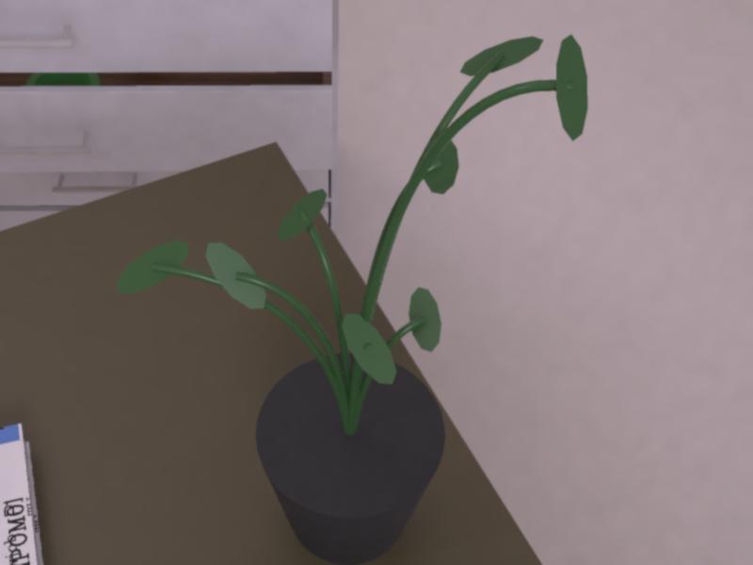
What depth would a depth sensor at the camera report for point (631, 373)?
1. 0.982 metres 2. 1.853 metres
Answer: 2. 1.853 metres
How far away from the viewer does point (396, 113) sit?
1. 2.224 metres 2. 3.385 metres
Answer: 1. 2.224 metres
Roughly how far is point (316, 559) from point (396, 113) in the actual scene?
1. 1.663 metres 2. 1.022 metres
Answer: 1. 1.663 metres
